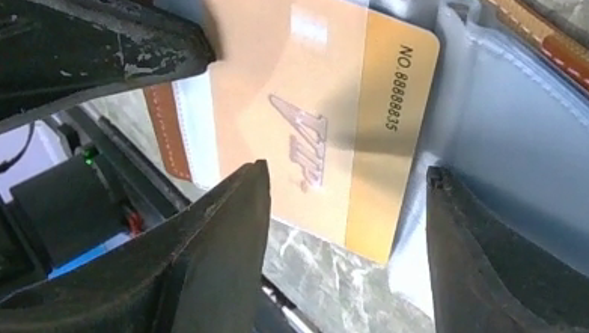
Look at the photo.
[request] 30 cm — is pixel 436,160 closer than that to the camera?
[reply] yes
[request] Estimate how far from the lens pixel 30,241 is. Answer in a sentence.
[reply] Along the camera's viewing axis, pixel 30,241 is 43.7 cm out.
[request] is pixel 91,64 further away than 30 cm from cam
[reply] no
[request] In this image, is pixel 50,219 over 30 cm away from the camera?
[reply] yes
